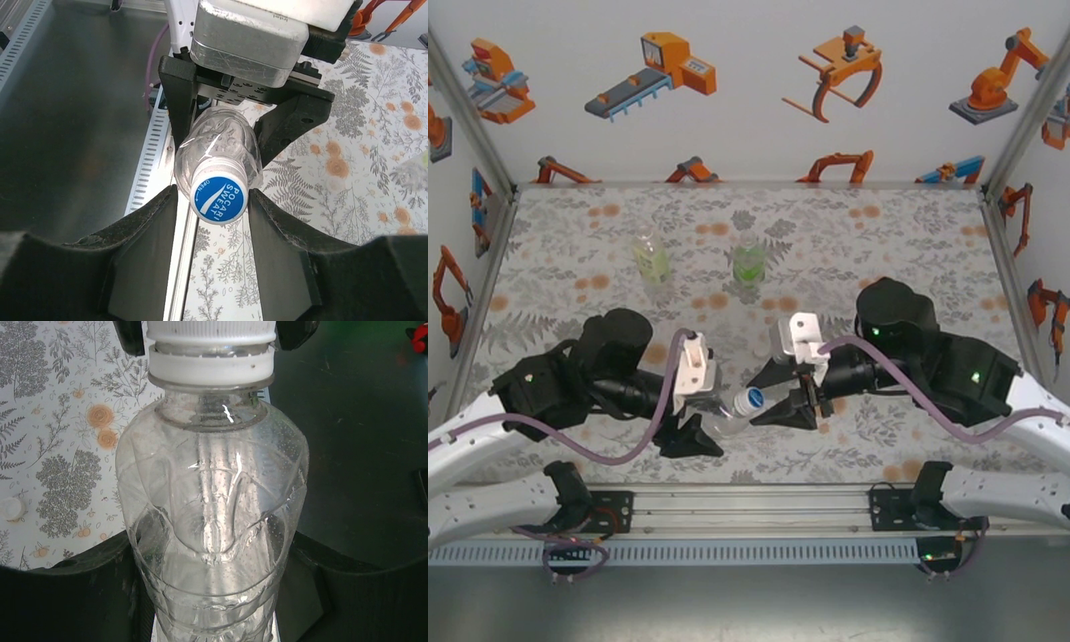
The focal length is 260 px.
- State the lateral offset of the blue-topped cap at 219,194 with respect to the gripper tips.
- About 0.4 centimeters to the right, I think.
